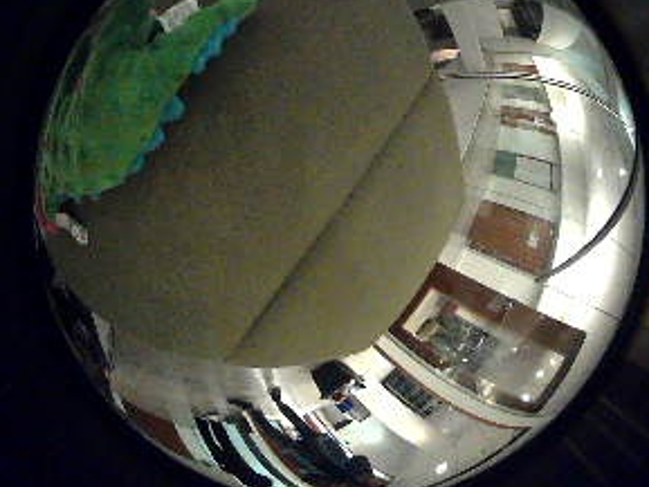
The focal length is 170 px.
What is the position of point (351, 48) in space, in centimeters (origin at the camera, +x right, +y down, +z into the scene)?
(2.7, -21.6, 10.5)

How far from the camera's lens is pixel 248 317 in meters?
0.219

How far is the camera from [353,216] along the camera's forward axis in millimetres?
232

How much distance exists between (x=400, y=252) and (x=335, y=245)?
0.202 meters

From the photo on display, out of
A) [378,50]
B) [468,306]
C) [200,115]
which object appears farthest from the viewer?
[468,306]

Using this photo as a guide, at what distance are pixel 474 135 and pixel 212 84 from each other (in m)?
3.169

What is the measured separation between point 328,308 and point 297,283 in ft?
0.348

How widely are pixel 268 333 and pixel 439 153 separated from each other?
0.486 m

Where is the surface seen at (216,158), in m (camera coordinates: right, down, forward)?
(-0.093, -0.066, 0.116)

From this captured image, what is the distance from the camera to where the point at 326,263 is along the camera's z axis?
0.246 meters

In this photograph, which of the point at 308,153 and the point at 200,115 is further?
the point at 308,153

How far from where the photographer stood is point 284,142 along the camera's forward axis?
13.7 cm

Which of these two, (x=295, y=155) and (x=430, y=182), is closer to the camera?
(x=295, y=155)

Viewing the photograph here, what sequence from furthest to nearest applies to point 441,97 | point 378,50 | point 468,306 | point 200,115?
point 468,306
point 441,97
point 378,50
point 200,115

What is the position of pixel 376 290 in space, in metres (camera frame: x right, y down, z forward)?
(0.116, 0.112, 0.381)

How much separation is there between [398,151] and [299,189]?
17.3 centimetres

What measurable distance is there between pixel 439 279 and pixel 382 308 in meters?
1.294

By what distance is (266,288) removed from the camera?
0.211 m

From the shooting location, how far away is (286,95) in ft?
0.370

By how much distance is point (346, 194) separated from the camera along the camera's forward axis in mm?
206

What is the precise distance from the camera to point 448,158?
1.068 feet

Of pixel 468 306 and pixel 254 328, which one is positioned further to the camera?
pixel 468 306

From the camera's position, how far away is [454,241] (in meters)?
2.072
